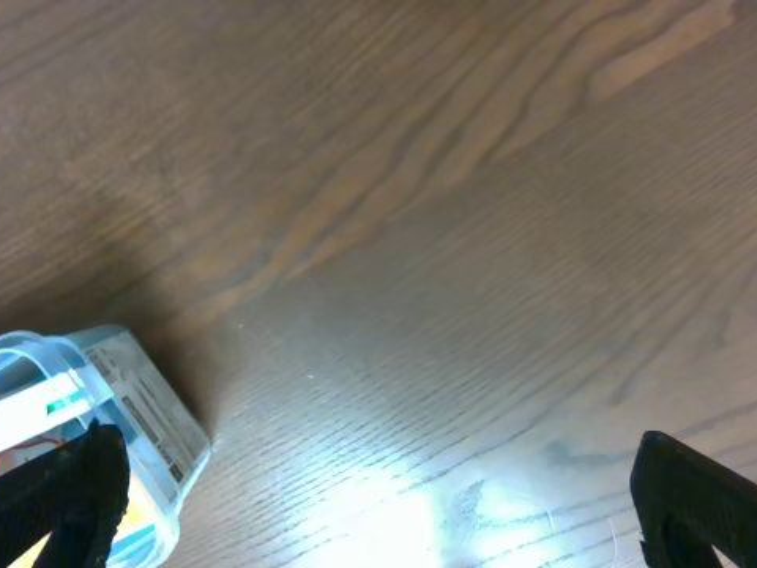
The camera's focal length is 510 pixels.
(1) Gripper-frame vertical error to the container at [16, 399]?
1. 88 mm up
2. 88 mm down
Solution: 2.
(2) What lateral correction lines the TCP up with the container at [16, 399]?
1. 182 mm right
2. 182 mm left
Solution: 2.
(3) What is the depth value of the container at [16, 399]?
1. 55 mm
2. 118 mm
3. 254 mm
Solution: 3.
